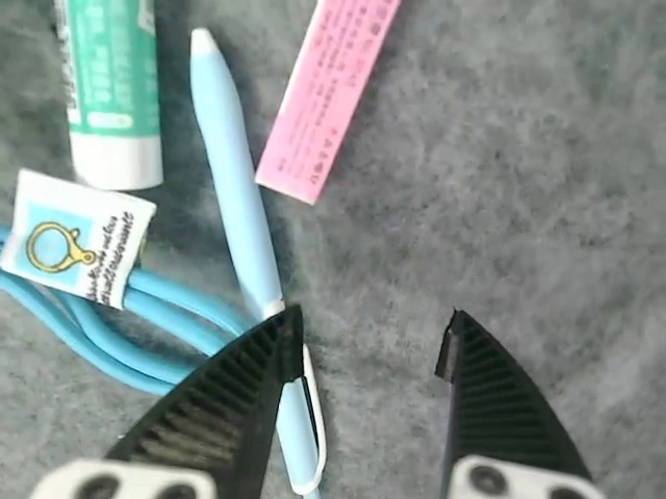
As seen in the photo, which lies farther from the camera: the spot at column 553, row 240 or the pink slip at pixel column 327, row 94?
spot at column 553, row 240
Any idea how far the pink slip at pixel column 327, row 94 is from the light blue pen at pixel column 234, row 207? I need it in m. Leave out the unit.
0.037
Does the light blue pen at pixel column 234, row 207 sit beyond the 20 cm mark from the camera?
no
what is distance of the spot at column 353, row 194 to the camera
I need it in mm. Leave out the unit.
128
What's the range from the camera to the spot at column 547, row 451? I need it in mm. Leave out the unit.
82
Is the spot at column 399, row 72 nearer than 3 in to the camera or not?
no
